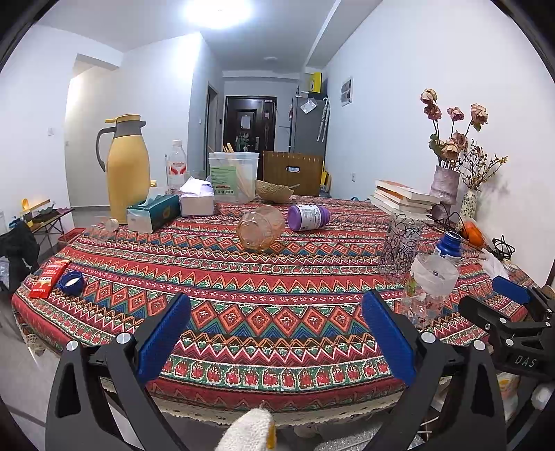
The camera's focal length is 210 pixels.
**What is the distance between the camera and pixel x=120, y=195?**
Approximately 0.465 m

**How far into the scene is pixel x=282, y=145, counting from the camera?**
Approximately 4.672 m

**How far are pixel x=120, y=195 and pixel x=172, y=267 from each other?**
Approximately 0.317 m

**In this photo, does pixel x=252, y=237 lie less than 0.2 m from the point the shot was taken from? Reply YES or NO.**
NO

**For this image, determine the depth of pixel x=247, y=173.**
Approximately 0.716 m

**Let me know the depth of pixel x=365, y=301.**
Approximately 0.108 m

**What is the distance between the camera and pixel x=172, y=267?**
Approximately 0.342 m

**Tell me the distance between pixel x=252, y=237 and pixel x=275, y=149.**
Approximately 4.719 m

